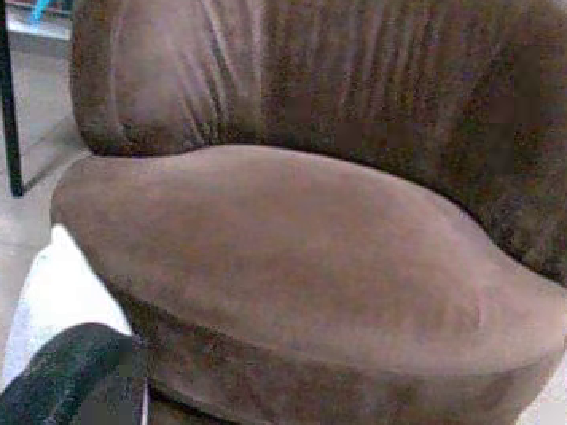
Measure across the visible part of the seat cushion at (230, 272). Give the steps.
Actual size: about 68.2 cm
Edge pixels: (53, 213), (544, 377)
Size in the image = sqrt((544 - 53)^2 + (377 - 213)^2) = 518 px
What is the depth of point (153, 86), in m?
0.964
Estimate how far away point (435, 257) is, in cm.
85.6
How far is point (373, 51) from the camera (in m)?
1.043
